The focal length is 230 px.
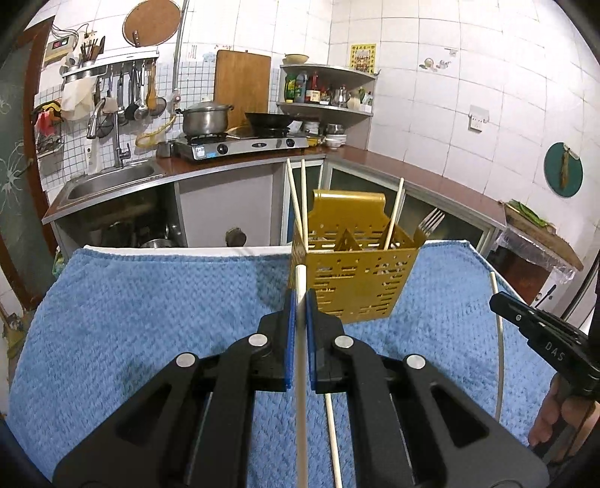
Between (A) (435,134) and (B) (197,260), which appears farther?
(A) (435,134)

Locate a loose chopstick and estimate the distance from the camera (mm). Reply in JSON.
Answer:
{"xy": [332, 431], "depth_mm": 177}

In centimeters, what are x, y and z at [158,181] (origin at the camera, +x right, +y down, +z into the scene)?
(-55.4, -22.5, 77.1)

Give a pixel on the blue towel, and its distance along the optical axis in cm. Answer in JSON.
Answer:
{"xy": [150, 301], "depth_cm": 29.8}

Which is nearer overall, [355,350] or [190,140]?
[355,350]

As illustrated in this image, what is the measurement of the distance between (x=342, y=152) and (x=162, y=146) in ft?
3.813

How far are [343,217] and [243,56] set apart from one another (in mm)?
1564

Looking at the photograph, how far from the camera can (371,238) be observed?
338 mm

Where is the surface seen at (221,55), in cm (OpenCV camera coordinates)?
(-50.9, -119.3, 108.9)

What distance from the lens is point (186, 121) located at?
94.7 cm

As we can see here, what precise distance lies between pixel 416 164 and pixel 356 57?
1057mm

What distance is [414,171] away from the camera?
1.300 metres

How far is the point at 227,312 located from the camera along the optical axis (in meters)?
0.309

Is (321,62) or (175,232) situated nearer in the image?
(175,232)

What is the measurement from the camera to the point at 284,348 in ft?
0.254

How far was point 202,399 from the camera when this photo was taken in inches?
2.39

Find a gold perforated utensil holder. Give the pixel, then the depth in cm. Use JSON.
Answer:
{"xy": [351, 277], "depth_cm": 26.7}

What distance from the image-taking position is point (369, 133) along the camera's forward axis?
1683 millimetres

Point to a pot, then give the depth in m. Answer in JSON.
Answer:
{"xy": [206, 121], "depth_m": 0.961}

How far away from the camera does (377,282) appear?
281mm

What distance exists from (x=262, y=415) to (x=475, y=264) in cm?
59.2

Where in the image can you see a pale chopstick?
(300,337)

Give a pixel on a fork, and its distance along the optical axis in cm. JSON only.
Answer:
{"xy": [428, 226], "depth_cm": 26.1}
